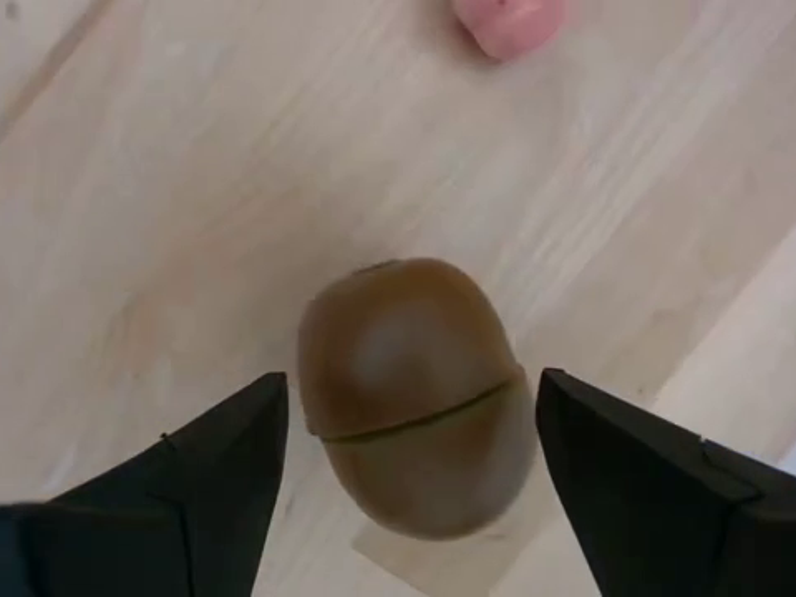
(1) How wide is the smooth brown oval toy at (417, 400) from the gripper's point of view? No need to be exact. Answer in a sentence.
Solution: From the image, the width of the smooth brown oval toy at (417, 400) is estimated at 5 cm.
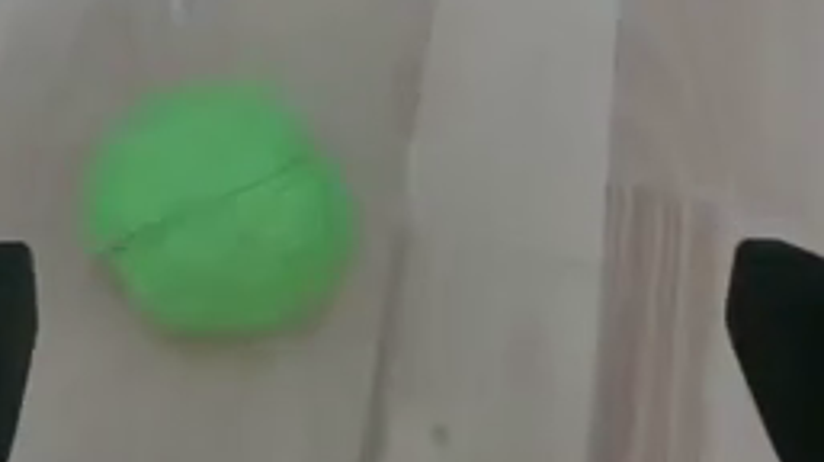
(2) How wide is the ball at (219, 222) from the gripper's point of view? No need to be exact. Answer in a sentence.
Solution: From the image, the width of the ball at (219, 222) is estimated at 5 cm.
